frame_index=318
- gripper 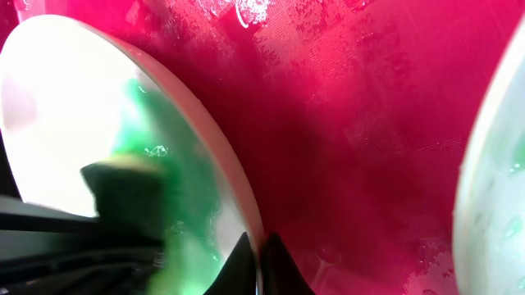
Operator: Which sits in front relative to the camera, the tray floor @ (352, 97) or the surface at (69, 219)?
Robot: The tray floor @ (352, 97)
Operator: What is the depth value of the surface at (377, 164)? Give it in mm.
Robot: Around 75 millimetres
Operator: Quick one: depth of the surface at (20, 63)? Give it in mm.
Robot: Around 133 millimetres
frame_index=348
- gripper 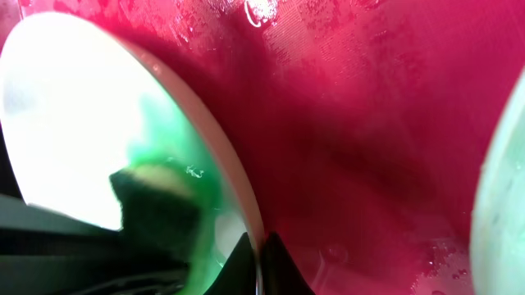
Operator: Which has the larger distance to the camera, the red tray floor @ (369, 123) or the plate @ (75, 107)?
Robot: The plate
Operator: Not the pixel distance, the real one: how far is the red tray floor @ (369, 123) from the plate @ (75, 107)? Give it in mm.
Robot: Around 139 millimetres
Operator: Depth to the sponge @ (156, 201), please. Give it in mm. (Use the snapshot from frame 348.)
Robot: Around 113 millimetres
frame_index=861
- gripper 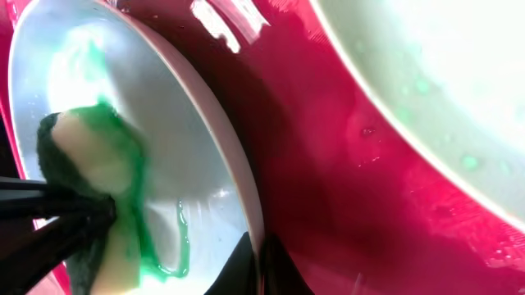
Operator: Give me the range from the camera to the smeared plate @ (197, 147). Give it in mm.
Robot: Around 102 millimetres
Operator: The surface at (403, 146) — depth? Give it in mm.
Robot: Around 70 millimetres
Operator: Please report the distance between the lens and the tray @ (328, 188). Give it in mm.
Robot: Around 85 millimetres
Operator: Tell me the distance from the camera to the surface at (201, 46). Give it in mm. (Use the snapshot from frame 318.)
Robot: Around 93 millimetres
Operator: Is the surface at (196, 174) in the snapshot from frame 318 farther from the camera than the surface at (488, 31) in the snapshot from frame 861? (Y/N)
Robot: Y
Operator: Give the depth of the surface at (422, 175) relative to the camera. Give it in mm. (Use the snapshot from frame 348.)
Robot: Around 71 millimetres
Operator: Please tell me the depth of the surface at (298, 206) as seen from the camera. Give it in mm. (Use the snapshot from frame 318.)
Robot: Around 93 millimetres
